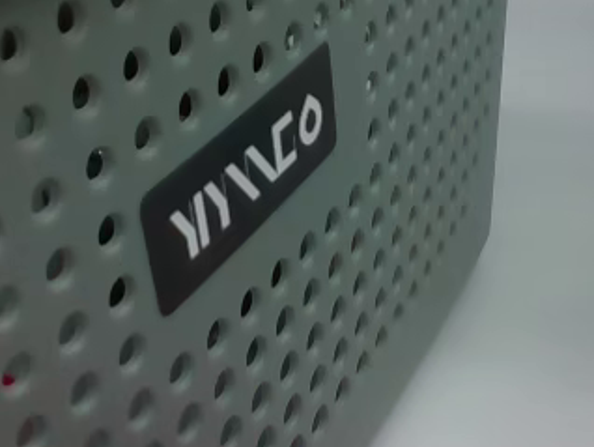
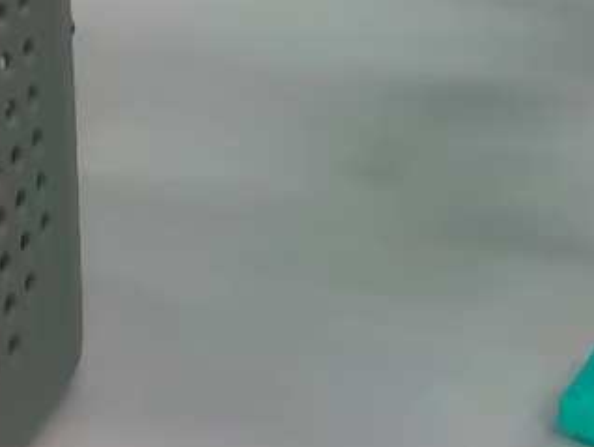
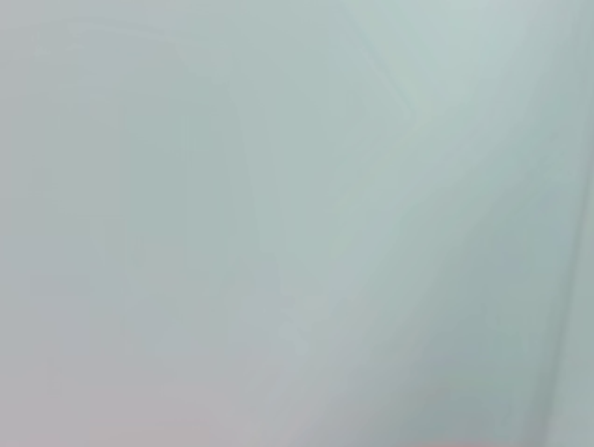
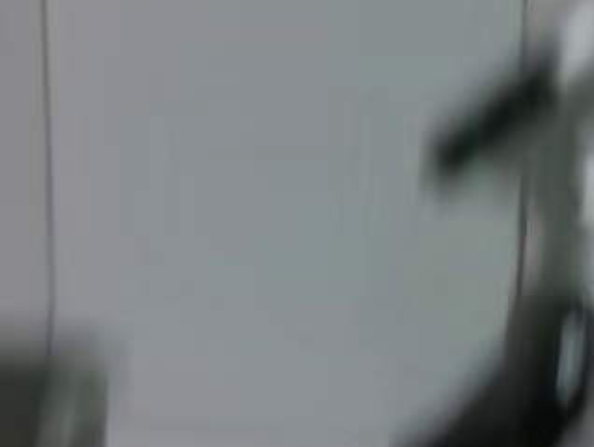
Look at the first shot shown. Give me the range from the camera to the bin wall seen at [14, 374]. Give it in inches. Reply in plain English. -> I'd estimate 5.8 in.
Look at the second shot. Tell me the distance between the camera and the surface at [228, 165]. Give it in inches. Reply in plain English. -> Its depth is about 17.4 in.
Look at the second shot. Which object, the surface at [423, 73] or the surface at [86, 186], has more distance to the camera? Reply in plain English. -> It's the surface at [423, 73].
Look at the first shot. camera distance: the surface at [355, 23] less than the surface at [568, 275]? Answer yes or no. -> Yes.
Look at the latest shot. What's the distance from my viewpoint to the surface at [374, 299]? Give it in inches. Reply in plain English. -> 34.6 in or so.
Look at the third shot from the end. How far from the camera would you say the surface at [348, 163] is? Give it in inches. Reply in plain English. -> I'd estimate 17.5 in.
